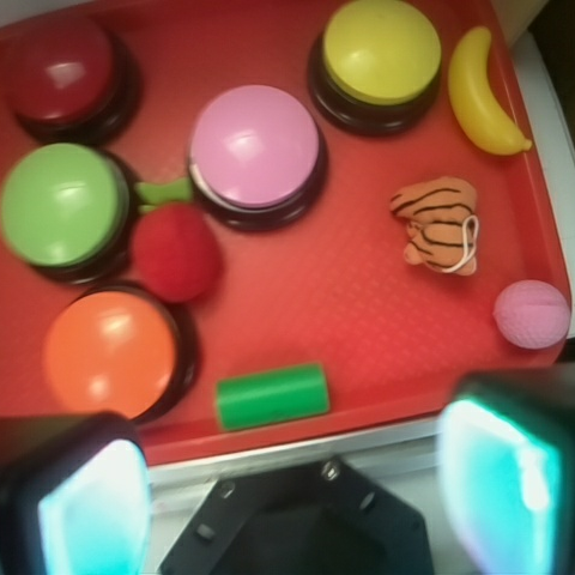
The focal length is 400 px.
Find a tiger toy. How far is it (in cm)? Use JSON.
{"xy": [440, 224], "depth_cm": 23.8}
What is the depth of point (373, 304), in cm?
26.3
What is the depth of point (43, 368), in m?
0.259
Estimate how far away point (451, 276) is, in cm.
26.7
